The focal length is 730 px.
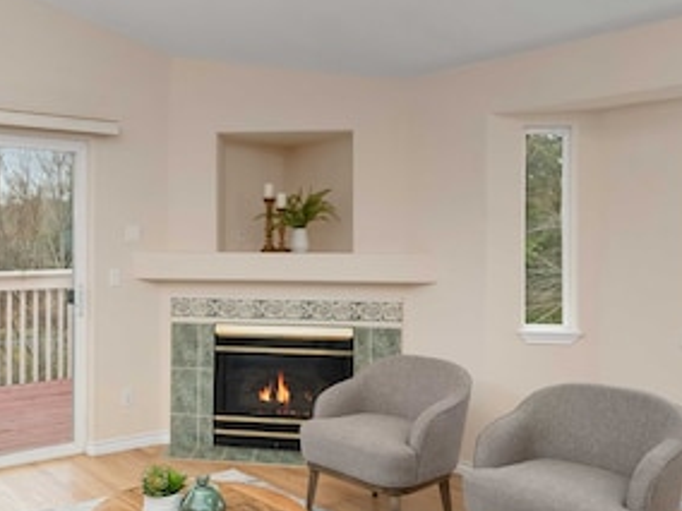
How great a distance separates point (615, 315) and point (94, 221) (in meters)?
3.12

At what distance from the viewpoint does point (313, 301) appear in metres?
4.70

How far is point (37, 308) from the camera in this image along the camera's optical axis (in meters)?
4.36

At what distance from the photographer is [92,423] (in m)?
4.48

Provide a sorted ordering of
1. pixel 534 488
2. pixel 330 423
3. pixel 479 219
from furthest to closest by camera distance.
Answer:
pixel 479 219 > pixel 330 423 > pixel 534 488

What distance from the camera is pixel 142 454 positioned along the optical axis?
4581mm

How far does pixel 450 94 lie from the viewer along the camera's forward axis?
4677 mm

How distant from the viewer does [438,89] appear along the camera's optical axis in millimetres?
4740

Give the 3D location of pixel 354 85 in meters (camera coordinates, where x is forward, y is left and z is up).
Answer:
(4.86, -0.06, 1.12)

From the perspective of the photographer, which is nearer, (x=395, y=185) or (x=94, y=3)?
(x=94, y=3)

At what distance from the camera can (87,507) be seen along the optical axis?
3617 mm

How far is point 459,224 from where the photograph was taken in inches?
182

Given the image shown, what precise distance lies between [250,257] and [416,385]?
1.32m

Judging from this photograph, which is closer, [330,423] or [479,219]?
[330,423]

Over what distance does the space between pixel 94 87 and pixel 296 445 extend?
8.44ft

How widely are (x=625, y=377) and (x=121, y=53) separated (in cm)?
355

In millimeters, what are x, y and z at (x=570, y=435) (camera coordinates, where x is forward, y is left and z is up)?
(3438, -961, -782)

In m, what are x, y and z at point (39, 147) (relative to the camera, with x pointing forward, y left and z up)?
(4.27, 1.87, 0.67)

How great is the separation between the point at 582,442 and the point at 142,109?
3.15 metres

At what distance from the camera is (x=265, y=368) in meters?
4.73

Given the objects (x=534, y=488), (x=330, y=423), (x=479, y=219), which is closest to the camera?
(x=534, y=488)

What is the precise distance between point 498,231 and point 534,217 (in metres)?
0.26

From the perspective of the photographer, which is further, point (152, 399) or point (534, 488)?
point (152, 399)
